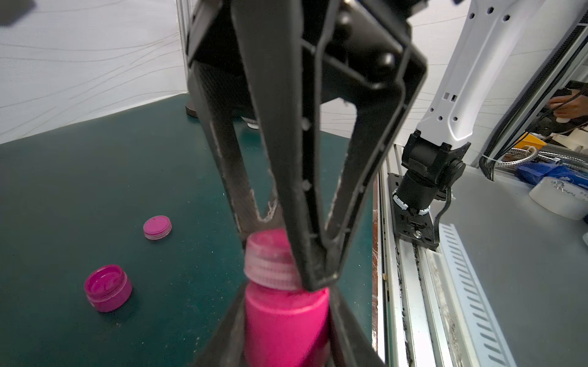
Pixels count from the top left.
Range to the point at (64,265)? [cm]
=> Estimated at 24 cm.
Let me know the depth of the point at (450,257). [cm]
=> Close to 33 cm.
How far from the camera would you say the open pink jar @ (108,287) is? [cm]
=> The open pink jar @ (108,287) sits about 21 cm away.
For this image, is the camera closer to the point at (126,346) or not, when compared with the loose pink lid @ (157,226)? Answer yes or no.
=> yes
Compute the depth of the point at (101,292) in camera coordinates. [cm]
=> Approximately 20 cm.
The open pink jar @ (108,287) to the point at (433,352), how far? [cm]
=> I get 35 cm.
